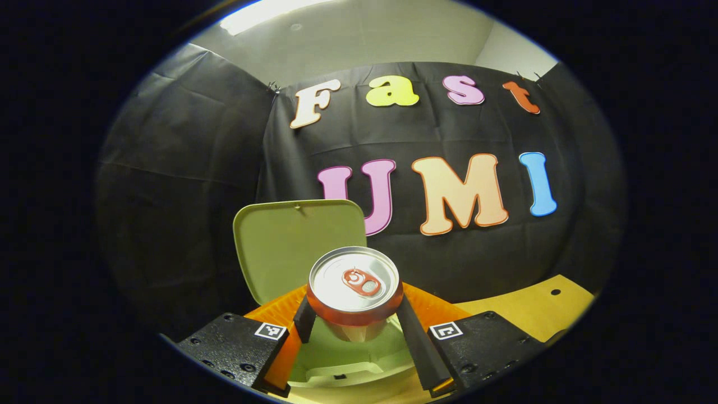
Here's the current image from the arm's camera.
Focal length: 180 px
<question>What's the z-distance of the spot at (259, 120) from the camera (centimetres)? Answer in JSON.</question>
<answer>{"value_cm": 72.6}</answer>
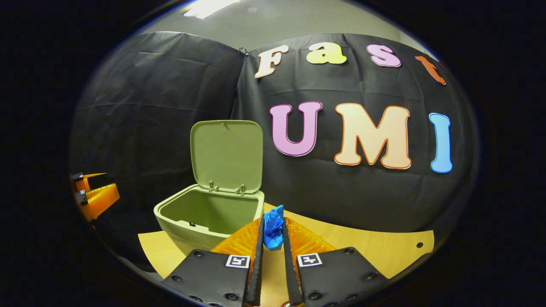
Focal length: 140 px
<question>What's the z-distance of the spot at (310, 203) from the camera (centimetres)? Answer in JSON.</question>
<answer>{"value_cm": 63.6}</answer>
